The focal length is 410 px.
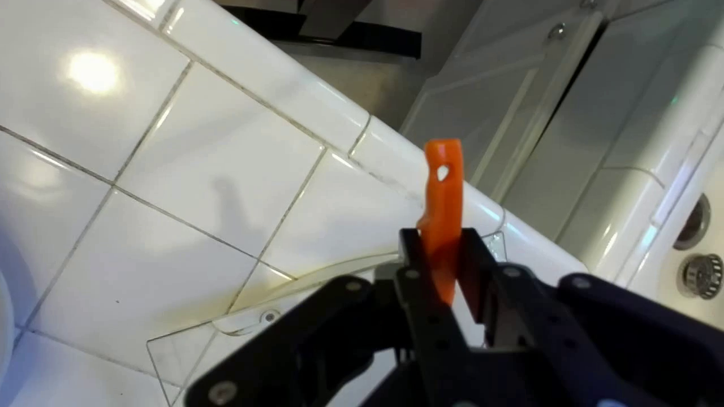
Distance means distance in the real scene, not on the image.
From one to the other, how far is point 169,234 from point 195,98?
0.098 meters

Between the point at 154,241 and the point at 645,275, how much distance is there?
18.92 inches

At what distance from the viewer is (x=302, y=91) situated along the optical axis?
31.3cm

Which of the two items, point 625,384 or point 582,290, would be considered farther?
point 582,290

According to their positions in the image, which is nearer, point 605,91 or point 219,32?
point 219,32

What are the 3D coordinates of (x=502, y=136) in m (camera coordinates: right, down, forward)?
(0.233, -0.119, 0.706)

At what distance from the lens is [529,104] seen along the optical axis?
681 mm

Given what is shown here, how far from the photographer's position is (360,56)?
1.210 m

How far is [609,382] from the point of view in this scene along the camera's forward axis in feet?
0.247

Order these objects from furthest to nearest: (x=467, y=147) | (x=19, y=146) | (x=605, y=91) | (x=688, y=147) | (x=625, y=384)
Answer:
(x=467, y=147) > (x=605, y=91) > (x=688, y=147) > (x=19, y=146) > (x=625, y=384)

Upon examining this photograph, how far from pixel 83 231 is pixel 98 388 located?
113mm

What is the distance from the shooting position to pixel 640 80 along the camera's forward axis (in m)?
0.518

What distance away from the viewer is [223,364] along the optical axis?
9.0 cm

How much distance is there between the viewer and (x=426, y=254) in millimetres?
159

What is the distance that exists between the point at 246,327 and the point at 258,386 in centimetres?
21.5

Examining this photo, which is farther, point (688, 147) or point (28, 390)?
point (688, 147)

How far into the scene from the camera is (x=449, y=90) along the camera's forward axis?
101.9cm

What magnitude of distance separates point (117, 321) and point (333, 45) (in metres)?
0.940

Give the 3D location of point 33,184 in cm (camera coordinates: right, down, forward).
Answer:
(-21.5, -1.4, 26.9)

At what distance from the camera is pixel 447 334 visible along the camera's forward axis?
9.2 centimetres

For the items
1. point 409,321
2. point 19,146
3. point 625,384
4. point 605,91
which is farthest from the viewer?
point 605,91

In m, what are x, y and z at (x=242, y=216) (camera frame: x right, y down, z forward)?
(-0.091, 0.007, 0.309)

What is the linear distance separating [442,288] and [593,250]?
0.347 m
